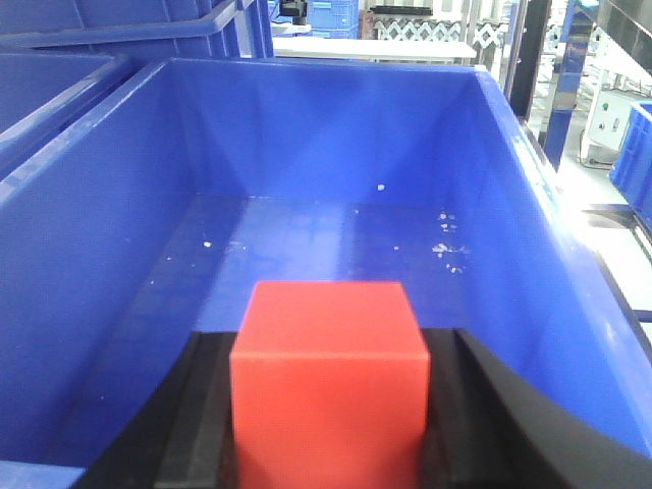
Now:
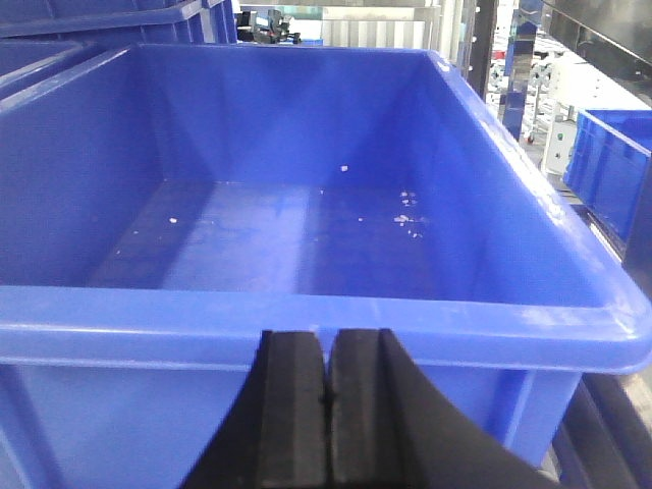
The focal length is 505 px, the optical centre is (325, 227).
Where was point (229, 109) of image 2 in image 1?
[264, 126]
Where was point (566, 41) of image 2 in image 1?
[624, 42]
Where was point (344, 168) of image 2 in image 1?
[381, 187]
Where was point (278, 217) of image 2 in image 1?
[312, 243]
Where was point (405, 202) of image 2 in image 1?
[444, 226]
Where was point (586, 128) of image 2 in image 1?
[639, 125]
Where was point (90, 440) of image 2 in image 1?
out of view
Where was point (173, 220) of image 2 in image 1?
[207, 244]
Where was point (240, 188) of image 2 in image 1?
[274, 205]
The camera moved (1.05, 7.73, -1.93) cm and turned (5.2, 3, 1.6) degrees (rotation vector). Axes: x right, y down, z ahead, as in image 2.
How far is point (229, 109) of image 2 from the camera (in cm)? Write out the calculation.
Match in image 1: (264, 126)
Lens distortion: small
Corrected for the turn = (264, 126) rotated by (-5.2, -3, -1.6) degrees = (236, 174)
Parallax in y = 174 - 109 = 65 px
Pixels from centre = 174 - 227 = -53 px
Depth = (focal length · move down - pixels from centre · move ahead) / parallax = (505 · 7.73 - (-53) · (-1.93)) / 65 = (3903.65 - 102.29) / 65 = 3801.36 / 65 = 58.5 cm
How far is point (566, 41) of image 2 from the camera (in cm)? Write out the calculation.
Match in image 1: (624, 42)
Lens distortion: small
Corrected for the turn = (624, 42) rotated by (-5.2, -3, -1.6) degrees = (577, 89)
Parallax in y = 89 - 41 = 48 px
Pixels from centre = 89 - 227 = -138 px
Depth = (focal length · move down - pixels from centre · move ahead) / parallax = (505 · 7.73 - (-138) · (-1.93)) / 48 = (3903.65 - 266.34) / 48 = 3637.31 / 48 = 75.8 cm
